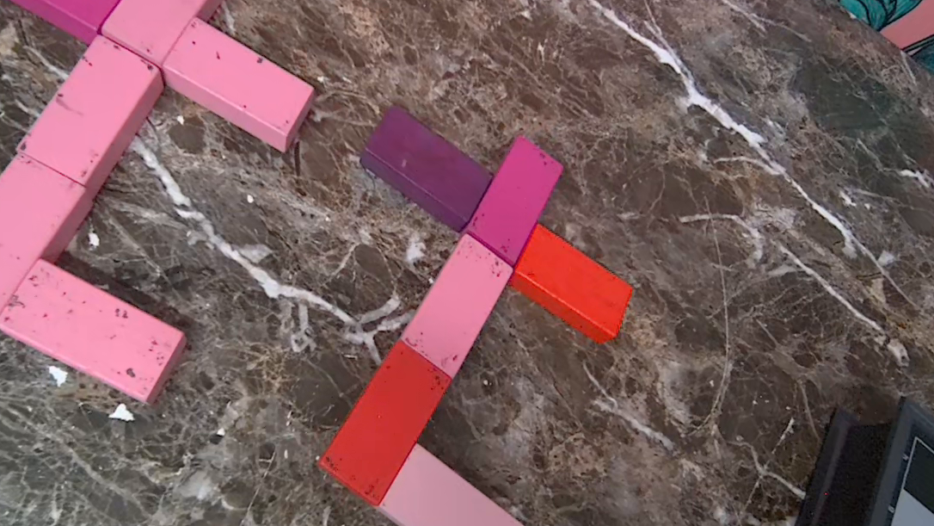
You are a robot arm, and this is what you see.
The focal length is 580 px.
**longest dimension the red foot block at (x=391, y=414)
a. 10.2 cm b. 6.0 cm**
b.

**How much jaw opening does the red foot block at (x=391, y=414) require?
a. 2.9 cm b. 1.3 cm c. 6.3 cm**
a.

